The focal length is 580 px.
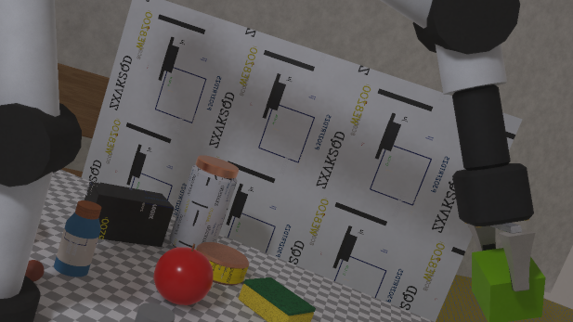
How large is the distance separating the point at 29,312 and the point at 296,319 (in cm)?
35.6

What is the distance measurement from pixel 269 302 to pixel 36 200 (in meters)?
0.366

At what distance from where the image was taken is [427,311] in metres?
1.159

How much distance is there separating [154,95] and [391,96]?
0.487 m

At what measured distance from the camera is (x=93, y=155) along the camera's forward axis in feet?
4.106

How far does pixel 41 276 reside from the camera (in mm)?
661

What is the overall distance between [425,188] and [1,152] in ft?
2.716

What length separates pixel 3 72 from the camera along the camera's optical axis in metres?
0.498

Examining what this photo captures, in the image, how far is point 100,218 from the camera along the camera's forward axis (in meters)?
0.846

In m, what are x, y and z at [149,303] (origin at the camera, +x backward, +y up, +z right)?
(-0.463, -0.116, -0.112)

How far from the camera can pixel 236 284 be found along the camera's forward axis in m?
0.864

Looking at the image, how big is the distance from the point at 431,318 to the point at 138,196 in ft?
2.083

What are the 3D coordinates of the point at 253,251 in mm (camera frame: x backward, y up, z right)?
(-1055, -165, -60)

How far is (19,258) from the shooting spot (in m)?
0.538

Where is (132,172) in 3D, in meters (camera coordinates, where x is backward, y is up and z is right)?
(-1.239, -0.024, -0.335)

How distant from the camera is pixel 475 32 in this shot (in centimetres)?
52.0

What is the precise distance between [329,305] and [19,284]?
1.668ft

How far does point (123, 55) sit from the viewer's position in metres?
1.217
